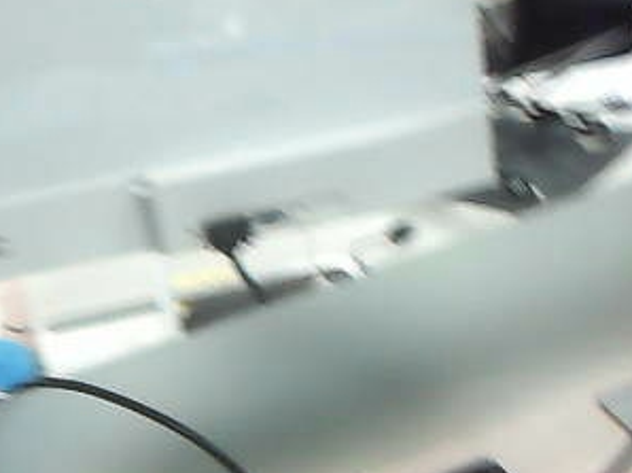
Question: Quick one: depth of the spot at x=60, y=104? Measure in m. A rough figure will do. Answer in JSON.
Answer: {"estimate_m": 0.78}

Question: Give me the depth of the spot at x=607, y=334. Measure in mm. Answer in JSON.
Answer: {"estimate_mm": 820}

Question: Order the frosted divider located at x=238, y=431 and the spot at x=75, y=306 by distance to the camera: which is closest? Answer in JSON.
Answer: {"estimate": "frosted divider located at x=238, y=431"}

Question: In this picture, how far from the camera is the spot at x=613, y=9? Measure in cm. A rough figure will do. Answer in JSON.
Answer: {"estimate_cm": 201}

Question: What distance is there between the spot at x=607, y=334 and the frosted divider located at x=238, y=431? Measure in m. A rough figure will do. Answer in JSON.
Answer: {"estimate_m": 0.32}

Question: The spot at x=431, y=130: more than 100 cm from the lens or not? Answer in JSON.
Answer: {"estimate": false}

